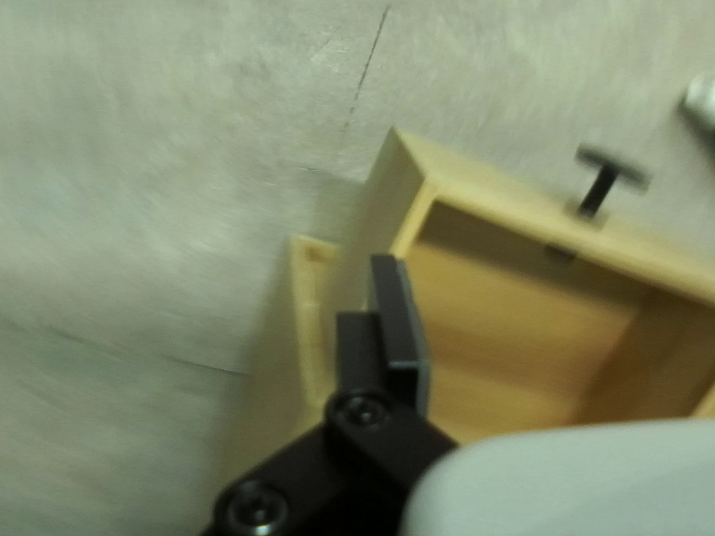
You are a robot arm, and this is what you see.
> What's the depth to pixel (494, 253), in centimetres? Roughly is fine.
33 cm.
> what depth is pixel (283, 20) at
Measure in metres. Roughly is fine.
0.36 m.
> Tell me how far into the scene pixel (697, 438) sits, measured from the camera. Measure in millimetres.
82 mm.
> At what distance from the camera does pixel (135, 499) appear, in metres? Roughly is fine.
0.49 m.
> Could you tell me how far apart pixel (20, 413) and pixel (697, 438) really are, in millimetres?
454 mm.
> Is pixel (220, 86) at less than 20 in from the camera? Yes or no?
Yes.
